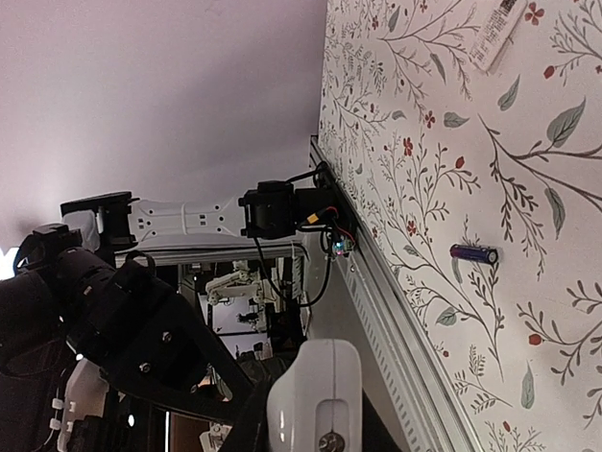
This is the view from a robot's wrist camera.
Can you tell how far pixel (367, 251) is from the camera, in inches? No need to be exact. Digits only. 17
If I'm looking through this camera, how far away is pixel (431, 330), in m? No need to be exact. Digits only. 0.27
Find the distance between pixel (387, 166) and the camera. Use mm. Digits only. 342
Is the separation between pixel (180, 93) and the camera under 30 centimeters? no
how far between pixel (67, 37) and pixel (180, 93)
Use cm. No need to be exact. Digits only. 28
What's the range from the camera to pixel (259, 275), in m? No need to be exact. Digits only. 1.43
